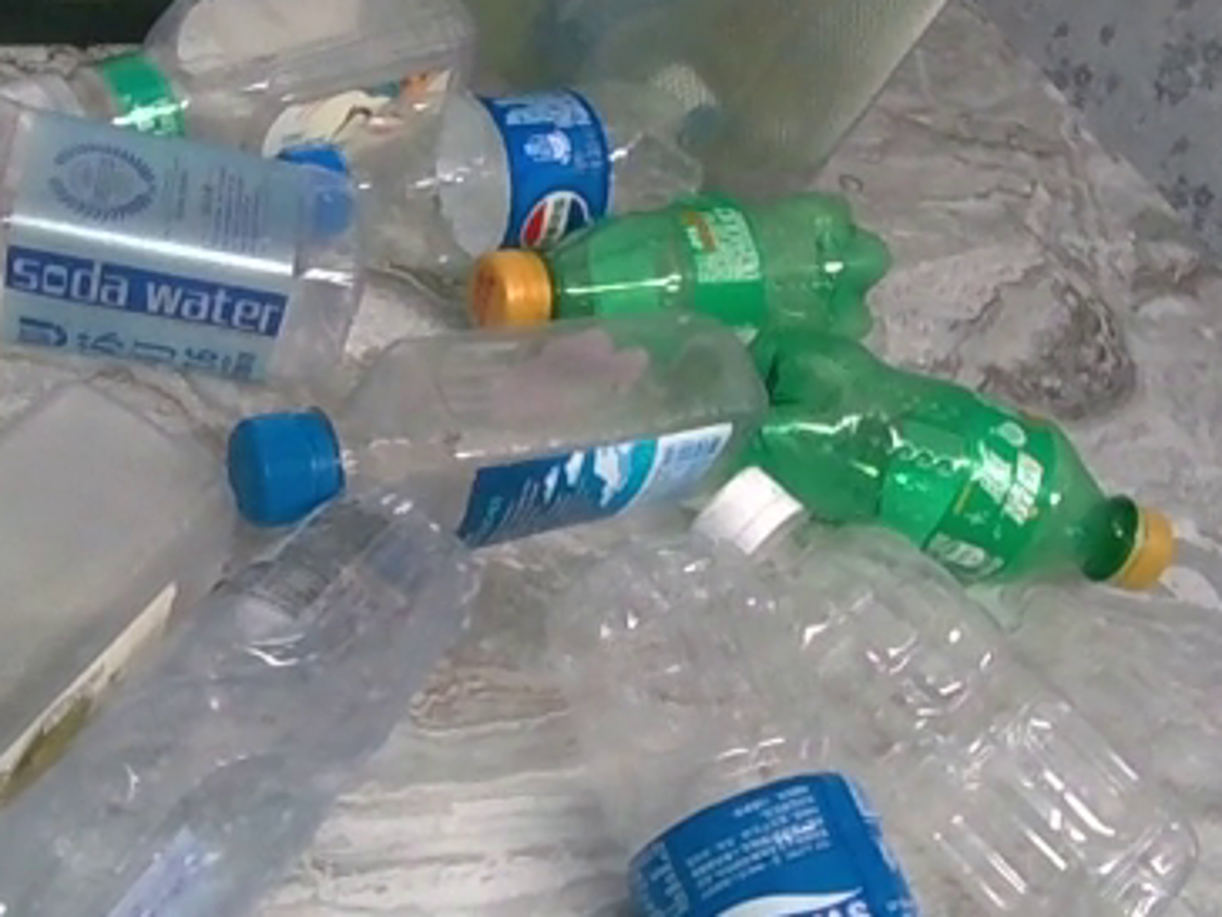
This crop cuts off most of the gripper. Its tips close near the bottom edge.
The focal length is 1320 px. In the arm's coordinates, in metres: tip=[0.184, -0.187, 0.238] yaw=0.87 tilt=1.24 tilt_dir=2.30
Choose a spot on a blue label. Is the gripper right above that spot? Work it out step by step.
Blue label: pixel (773, 901)
Spot straight below the gripper: below the image
Offset right in the image ~ 0.111 m
Offset up in the image ~ 0.087 m
Image right, in the arm's axes = (cos(yaw), sin(yaw)) = (cos(0.87), sin(0.87)) = (0.645, 0.764)
Image up, in the arm's axes = (-sin(yaw), cos(yaw)) = (-0.764, 0.645)
Move = offset right * image right + offset up * image up = 0.111 * (0.645, 0.764) + 0.087 * (-0.764, 0.645) = (0.005, 0.141) m
New position = tip + move = (0.184, -0.187) + (0.005, 0.141) = (0.189, -0.046) m
Length of the move = sqrt(0.005**2 + 0.141**2) = 0.141 m
Lined up (within 0.02 m)? 0.141 >= 0.02, so no
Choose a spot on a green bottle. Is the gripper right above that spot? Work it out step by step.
Green bottle: pixel (787, 260)
Spot straight below the gripper: below the image
Offset right in the image ~ 0.139 m
Offset up in the image ~ 0.322 m
Image right, in the arm's axes = (cos(yaw), sin(yaw)) = (cos(0.87), sin(0.87)) = (0.645, 0.764)
Image up, in the arm's axes = (-sin(yaw), cos(yaw)) = (-0.764, 0.645)
Move = offset right * image right + offset up * image up = 0.139 * (0.645, 0.764) + 0.322 * (-0.764, 0.645) = (-0.156, 0.314) m
New position = tip + move = (0.184, -0.187) + (-0.156, 0.314) = (0.028, 0.127) m
Length of the move = sqrt((-0.156)**2 + 0.314**2) = 0.351 m
Lined up (within 0.02 m)? 0.351 >= 0.02, so no
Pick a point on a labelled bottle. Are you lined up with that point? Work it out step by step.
Labelled bottle: pixel (518, 431)
Spot straight below the gripper: below the image
Offset right in the image ~ 0.046 m
Offset up in the image ~ 0.210 m
Image right, in the arm's axes = (cos(yaw), sin(yaw)) = (cos(0.87), sin(0.87)) = (0.645, 0.764)
Image up, in the arm's axes = (-sin(yaw), cos(yaw)) = (-0.764, 0.645)
Move = offset right * image right + offset up * image up = 0.046 * (0.645, 0.764) + 0.210 * (-0.764, 0.645) = (-0.131, 0.171) m
New position = tip + move = (0.184, -0.187) + (-0.131, 0.171) = (0.053, -0.016) m
Length of the move = sqrt((-0.131)**2 + 0.171**2) = 0.215 m
Lined up (within 0.02 m)? 0.215 >= 0.02, so no
